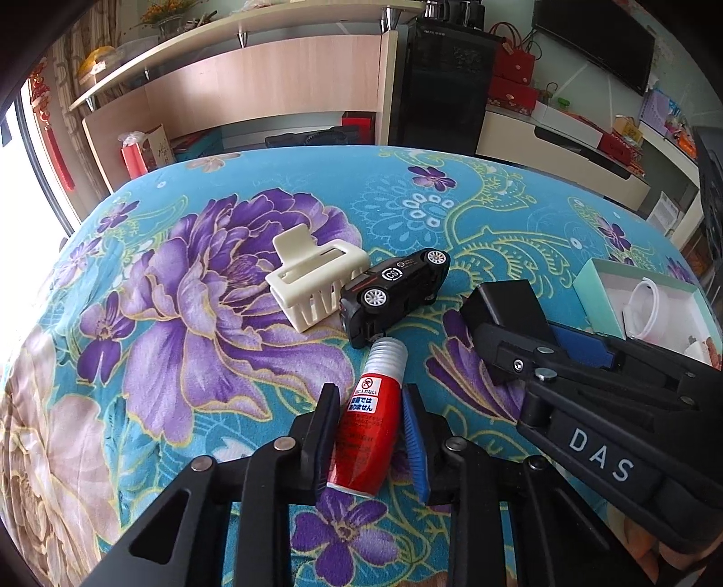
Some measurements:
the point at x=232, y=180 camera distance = 23.5 cm.
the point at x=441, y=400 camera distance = 13.2 cm.
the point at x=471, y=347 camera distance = 15.0 cm.
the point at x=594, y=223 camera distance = 23.1 cm.
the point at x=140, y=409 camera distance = 11.4 cm.
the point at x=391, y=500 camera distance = 10.2 cm.
